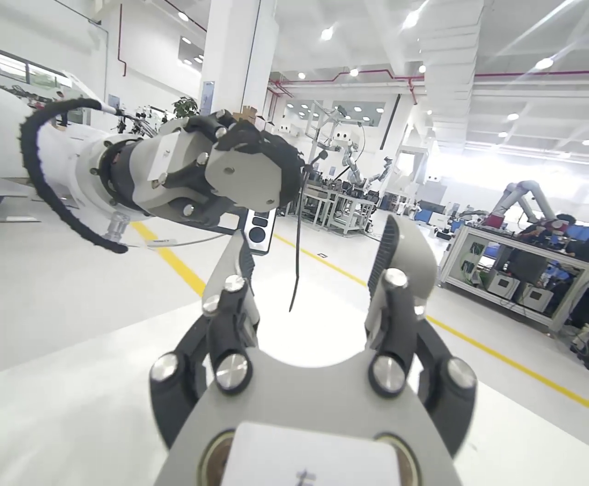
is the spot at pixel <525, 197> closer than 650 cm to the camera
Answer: yes
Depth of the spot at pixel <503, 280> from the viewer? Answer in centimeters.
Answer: 256.5 cm
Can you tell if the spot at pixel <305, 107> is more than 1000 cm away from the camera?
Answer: no
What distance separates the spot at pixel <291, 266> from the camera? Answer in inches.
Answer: 90.3 in
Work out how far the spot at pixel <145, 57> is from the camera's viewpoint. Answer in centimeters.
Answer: 545.9 cm
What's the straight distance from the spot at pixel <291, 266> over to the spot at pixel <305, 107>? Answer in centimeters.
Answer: 632.6 cm
